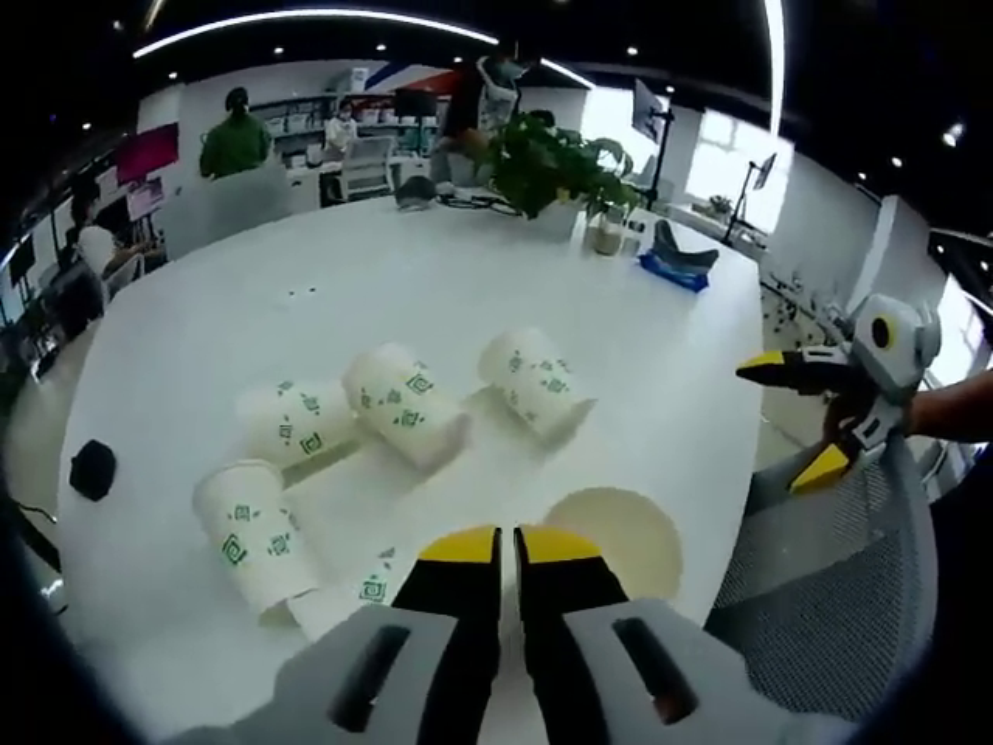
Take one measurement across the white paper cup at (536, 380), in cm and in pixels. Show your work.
Physical span ≈ 5.9 cm
Edges: (511, 407), (562, 355)
Span in pixels = √((562 − 511)² + (407 − 355)²) = 73 px
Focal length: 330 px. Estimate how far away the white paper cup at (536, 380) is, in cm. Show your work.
Distance = focal length × physical span ÷ span in pixels = 330 × 5.9 ÷ 73 = 26.7 cm
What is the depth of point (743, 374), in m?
0.23
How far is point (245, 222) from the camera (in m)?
0.66
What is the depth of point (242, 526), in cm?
11.5
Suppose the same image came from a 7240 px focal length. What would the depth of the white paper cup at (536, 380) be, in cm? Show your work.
Distance = focal length × physical span ÷ span in pixels = 7240 × 5.9 ÷ 73 = 585.2 cm
